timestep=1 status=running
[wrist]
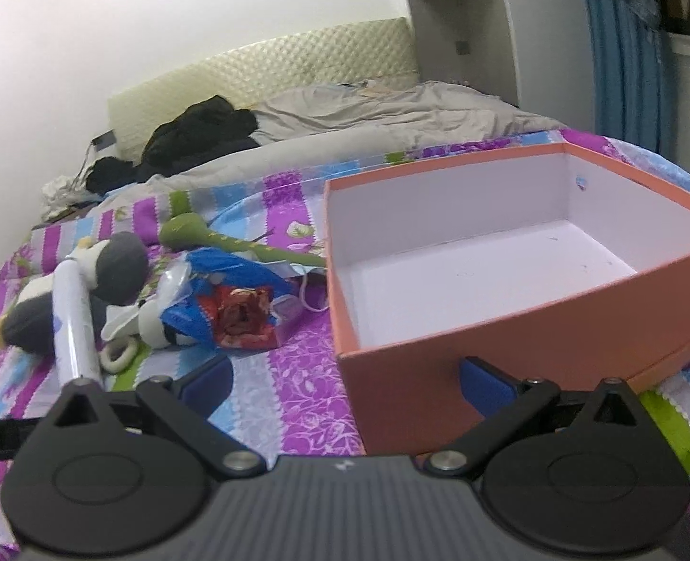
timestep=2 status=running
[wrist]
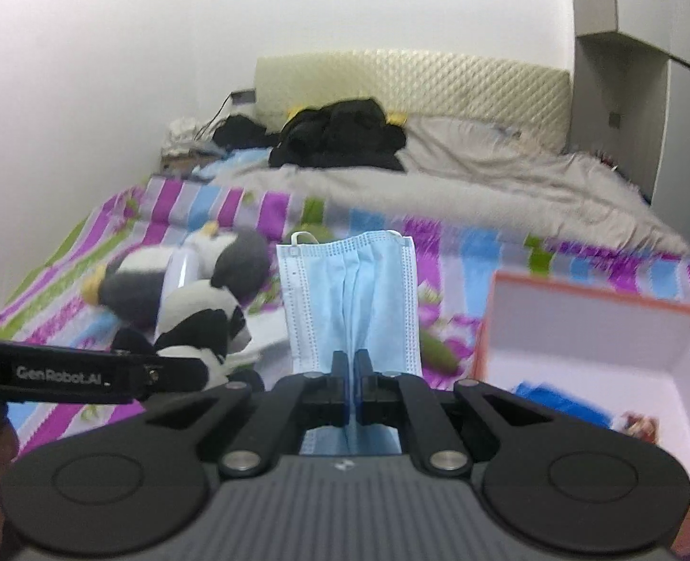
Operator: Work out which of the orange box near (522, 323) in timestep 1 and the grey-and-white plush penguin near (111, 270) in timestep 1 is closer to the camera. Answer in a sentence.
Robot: Between the orange box near (522, 323) in timestep 1 and the grey-and-white plush penguin near (111, 270) in timestep 1, the lens is nearest to the orange box.
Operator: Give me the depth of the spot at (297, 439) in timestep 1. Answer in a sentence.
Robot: The spot at (297, 439) in timestep 1 appears at a camera distance of 0.249 meters.
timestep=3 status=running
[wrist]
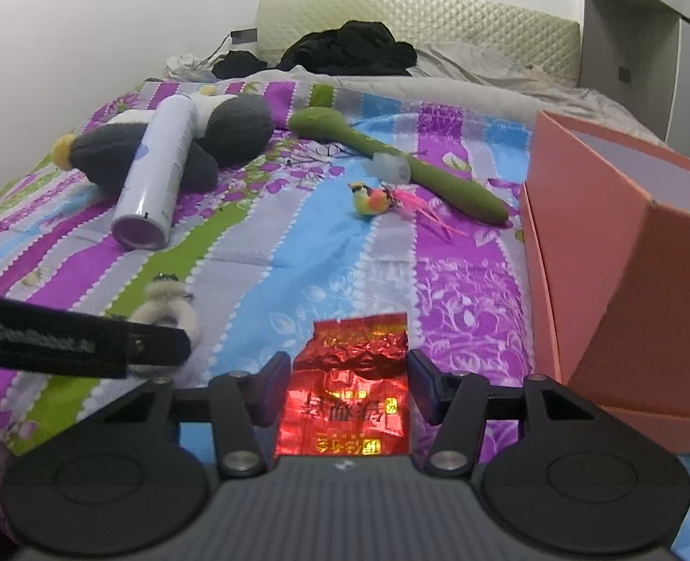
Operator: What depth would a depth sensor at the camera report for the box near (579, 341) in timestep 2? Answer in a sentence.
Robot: The distance from the camera to the box near (579, 341) in timestep 2 is 0.404 meters.
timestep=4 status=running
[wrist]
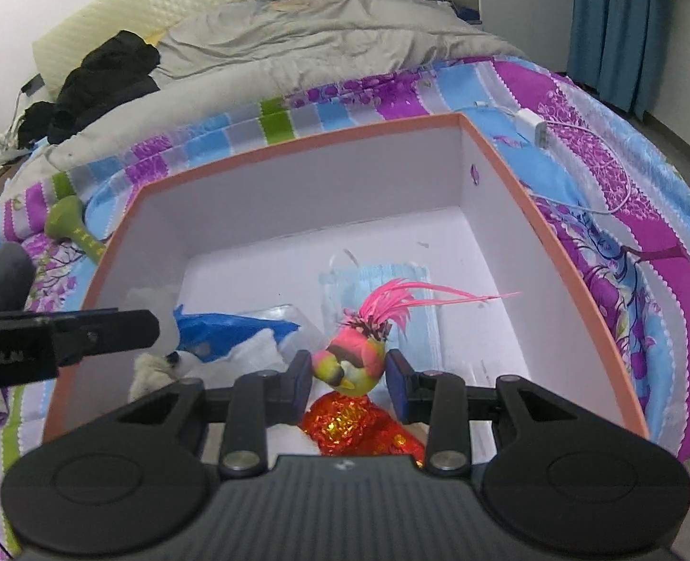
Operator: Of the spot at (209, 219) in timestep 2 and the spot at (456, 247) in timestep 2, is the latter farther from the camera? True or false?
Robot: False.
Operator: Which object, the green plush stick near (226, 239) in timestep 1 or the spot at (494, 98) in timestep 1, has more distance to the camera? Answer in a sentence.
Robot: Comparing the spot at (494, 98) in timestep 1 and the green plush stick near (226, 239) in timestep 1, the more distant object is the spot at (494, 98) in timestep 1.
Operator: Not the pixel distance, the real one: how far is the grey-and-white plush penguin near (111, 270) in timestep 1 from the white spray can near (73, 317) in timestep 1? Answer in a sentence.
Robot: From the grey-and-white plush penguin near (111, 270) in timestep 1 to the white spray can near (73, 317) in timestep 1 it is 0.125 meters.
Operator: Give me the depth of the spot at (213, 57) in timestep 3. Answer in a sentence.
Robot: In camera coordinates, the spot at (213, 57) in timestep 3 has a depth of 1.613 meters.
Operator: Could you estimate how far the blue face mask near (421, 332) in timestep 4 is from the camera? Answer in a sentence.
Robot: The blue face mask near (421, 332) in timestep 4 lies at roughly 0.258 meters from the camera.
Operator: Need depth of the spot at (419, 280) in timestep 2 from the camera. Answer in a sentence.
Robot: The photo places the spot at (419, 280) in timestep 2 at a depth of 0.601 meters.
